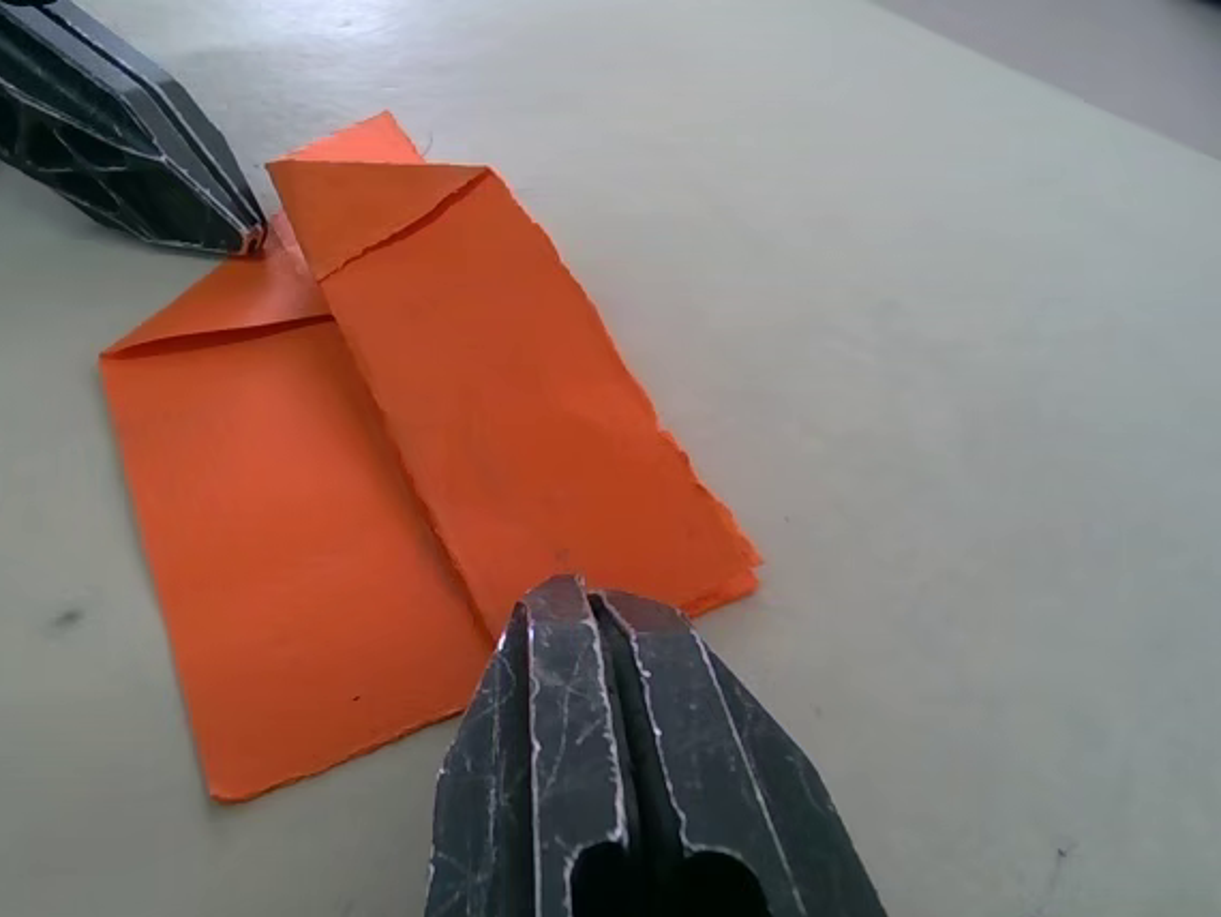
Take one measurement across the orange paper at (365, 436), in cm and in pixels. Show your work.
Real span ≈ 7.5 cm
Edges: (142, 529), (607, 336)
Span in the image = √((607 - 142)² + (529 - 336)²) = 503 px
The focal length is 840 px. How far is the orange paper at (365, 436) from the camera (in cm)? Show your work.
Distance = focal length × real span / span in the image = 840 × 7.5 / 503 = 12.5 cm
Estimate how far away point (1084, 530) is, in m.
0.125
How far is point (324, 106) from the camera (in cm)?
19.9
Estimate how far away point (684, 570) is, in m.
0.114
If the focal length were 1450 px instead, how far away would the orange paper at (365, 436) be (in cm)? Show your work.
Distance = focal length × real span / span in the image = 1450 × 7.5 / 503 = 21.6 cm
